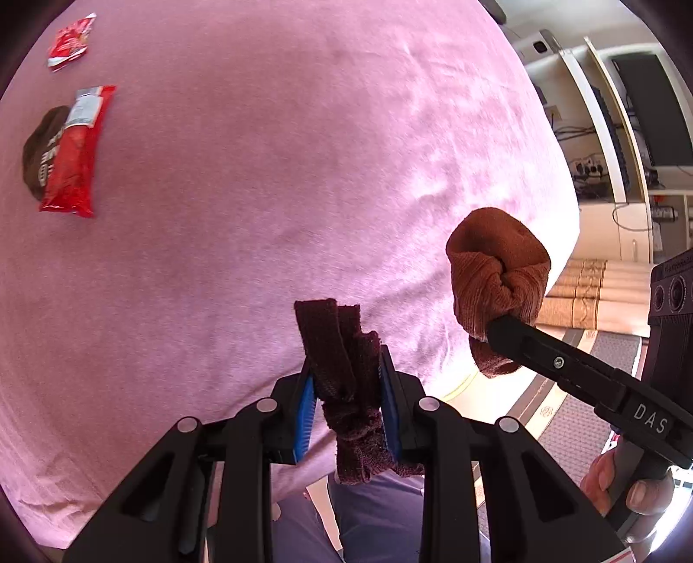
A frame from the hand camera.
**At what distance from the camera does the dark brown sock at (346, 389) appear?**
9.2 cm, roughly.

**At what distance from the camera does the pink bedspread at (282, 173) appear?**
14.4 cm, roughly.

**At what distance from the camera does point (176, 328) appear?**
12.6 cm, roughly.

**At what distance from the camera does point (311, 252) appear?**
15.6 cm, roughly.

